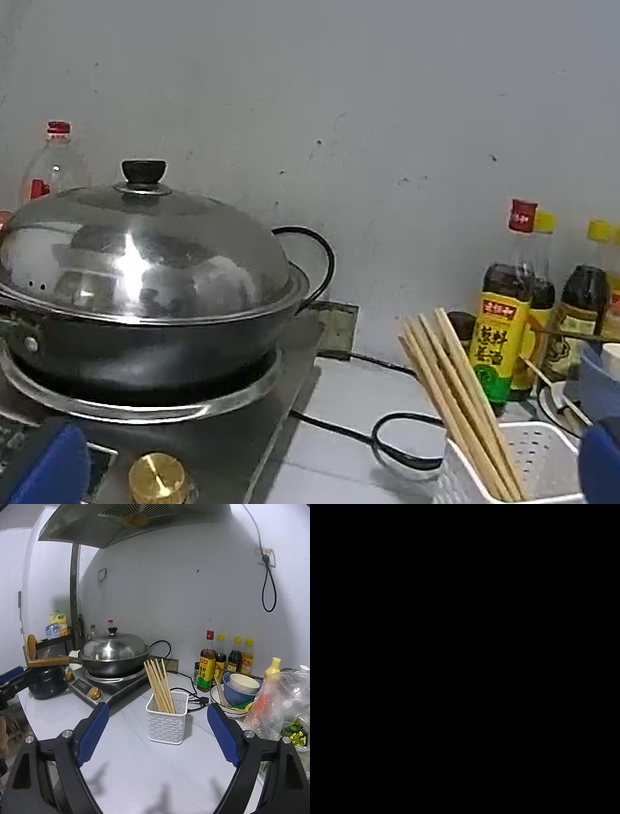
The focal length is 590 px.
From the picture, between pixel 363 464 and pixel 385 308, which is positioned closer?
pixel 363 464

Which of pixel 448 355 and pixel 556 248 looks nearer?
pixel 448 355

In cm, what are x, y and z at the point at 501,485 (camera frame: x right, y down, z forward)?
(14.1, 17.4, 39.3)

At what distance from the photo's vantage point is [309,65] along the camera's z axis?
74.0cm

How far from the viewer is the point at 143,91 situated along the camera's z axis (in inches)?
30.70

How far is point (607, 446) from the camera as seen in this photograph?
96mm

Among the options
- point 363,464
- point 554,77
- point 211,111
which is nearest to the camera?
point 363,464

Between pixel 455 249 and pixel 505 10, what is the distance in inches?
12.85

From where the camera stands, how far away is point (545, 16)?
677mm

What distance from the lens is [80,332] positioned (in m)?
0.40

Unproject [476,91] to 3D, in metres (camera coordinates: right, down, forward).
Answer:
(0.215, -0.208, 0.714)

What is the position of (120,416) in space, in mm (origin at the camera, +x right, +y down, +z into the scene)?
(-152, 130, 436)

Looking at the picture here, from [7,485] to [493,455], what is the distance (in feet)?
1.27

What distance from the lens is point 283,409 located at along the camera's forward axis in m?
0.49

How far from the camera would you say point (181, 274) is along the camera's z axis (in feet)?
1.50

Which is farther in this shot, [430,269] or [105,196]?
[430,269]

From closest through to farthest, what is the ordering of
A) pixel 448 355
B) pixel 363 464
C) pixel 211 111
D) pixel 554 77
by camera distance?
pixel 448 355 < pixel 363 464 < pixel 554 77 < pixel 211 111

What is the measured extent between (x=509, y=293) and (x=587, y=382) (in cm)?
13.7

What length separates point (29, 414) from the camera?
42.7 centimetres

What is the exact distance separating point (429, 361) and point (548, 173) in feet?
1.40

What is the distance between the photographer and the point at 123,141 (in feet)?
2.62

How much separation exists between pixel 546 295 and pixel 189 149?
514 millimetres

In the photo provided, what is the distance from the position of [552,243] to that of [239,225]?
17.19 inches
